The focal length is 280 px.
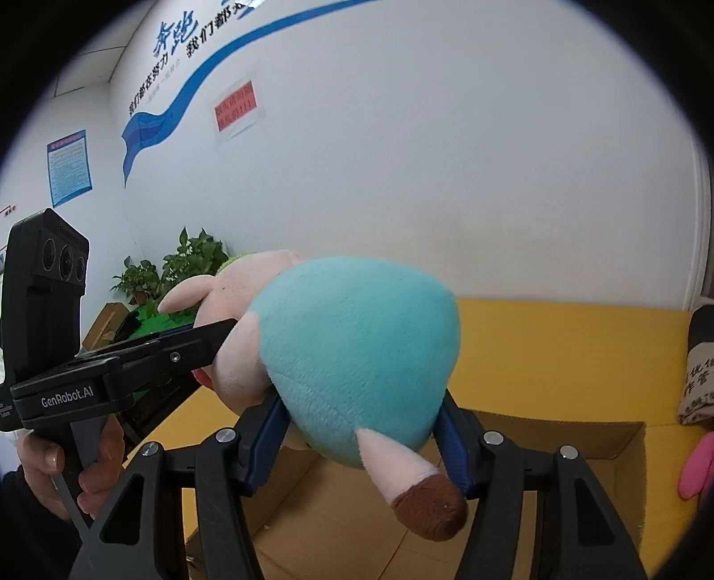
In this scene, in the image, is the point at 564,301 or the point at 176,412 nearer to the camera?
the point at 176,412

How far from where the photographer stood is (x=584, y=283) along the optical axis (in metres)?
0.527

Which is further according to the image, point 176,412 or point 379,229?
point 379,229

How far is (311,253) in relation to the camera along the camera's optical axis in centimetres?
88.5

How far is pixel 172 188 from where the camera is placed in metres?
1.077

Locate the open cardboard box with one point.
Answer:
(616, 451)

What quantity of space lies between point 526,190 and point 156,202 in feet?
5.821

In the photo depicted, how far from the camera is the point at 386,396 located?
8.3 centimetres

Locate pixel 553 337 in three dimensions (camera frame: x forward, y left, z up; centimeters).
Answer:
(46.8, -40.7, -5.8)

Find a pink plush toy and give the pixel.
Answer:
(699, 464)

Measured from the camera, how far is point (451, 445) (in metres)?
0.077

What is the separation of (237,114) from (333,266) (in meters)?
1.012

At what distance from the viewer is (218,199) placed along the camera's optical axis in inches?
37.80

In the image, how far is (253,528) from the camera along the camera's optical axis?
0.808 feet

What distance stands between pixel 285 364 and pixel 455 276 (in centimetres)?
68.3

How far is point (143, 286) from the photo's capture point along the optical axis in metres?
1.529

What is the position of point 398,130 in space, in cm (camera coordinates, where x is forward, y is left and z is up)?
(56.9, -9.7, 44.2)

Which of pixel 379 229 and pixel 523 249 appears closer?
pixel 523 249

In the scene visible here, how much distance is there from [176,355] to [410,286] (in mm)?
108
